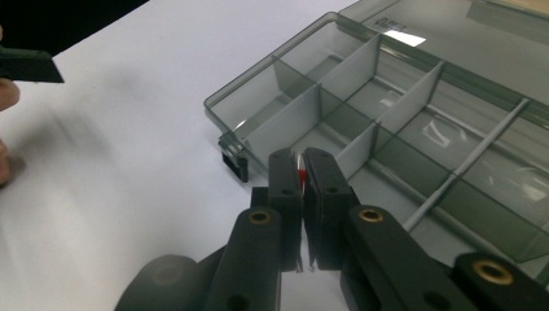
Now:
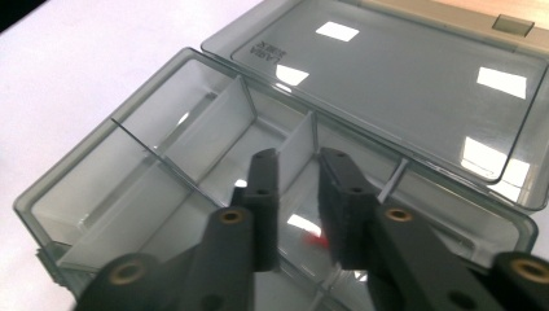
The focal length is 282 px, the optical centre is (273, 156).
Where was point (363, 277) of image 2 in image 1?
hidden
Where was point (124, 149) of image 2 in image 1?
[269, 84]
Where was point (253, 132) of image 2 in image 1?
[371, 87]
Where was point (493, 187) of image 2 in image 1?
out of view
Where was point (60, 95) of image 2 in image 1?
[203, 46]
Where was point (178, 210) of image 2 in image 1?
[307, 135]
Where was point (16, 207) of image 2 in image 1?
[205, 104]
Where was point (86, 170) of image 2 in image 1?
[245, 92]
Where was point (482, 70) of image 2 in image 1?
out of view
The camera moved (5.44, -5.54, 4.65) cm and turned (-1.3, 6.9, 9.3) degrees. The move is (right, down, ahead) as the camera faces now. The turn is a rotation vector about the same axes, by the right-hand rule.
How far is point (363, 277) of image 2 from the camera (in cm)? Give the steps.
Match in image 1: hidden, so can't triangulate
Depth by eye ≈ 13.7 cm
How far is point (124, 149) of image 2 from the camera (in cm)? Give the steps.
Match in image 1: (269, 84)
Lens distortion: small
Corrected for the turn = (269, 84) rotated by (1.3, -6.9, -9.3) degrees = (222, 81)
Shift in x = 222 − 124 = 98 px
Pixels from centre = 222 − 273 = -51 px
Depth = (focal length × move right − pixels from centre × move ahead) ÷ shift = (282 × 5.44 − (-51) × 4.65) ÷ 98 = (1534.08 − (-237.15)) ÷ 98 = 1771.23 ÷ 98 = 18.1 cm
